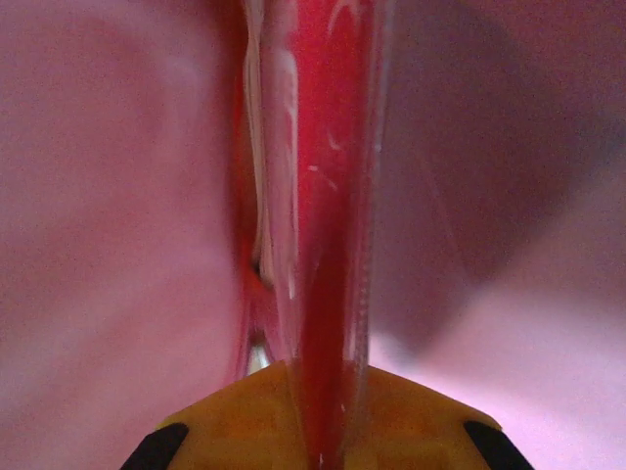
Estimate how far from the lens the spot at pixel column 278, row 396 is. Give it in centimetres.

About 7.3 centimetres.

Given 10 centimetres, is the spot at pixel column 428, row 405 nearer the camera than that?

Yes.

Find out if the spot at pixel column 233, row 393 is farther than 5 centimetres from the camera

Yes.

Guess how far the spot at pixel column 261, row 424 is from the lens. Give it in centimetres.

About 6.5 centimetres.

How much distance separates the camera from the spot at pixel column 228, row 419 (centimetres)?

About 6.6 centimetres.

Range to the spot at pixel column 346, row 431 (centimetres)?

About 6.1 centimetres.

